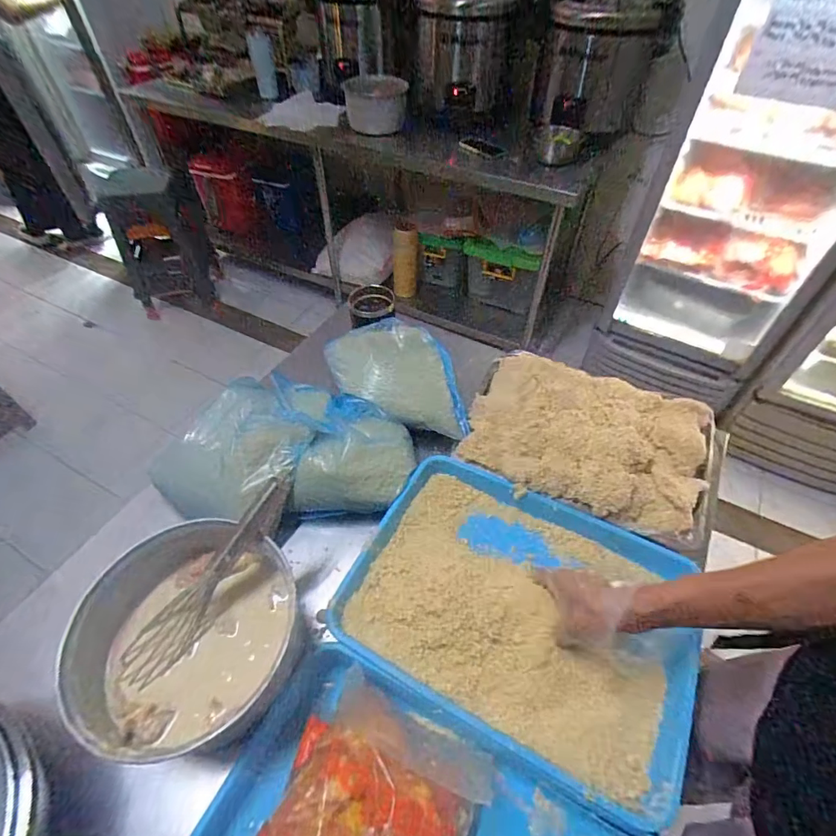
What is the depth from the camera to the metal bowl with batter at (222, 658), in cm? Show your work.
Edges: (60, 643), (303, 641)
Actual size across the view ≈ 28.0 cm
Apparent size = √((303 - 60)² + (643 - 641)²) = 243 px
Focal length ≈ 450 px
Depth = focal length × actual size / apparent size = 450 × 28.0 / 243 = 51.9 cm
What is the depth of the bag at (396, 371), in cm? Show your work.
Edges: (324, 352), (469, 425)
Actual size across the view ≈ 27.8 cm
Apparent size = √((469 - 324)² + (425 - 352)²) = 162 px
Depth = focal length × actual size / apparent size = 450 × 27.8 / 162 = 77.2 cm
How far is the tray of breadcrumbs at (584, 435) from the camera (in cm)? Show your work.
Edges: (473, 402), (705, 485)
Actual size across the view ≈ 38.9 cm
Apparent size = √((705 - 473)² + (485 - 402)²) = 246 px
Depth = focal length × actual size / apparent size = 450 × 38.9 / 246 = 71.2 cm
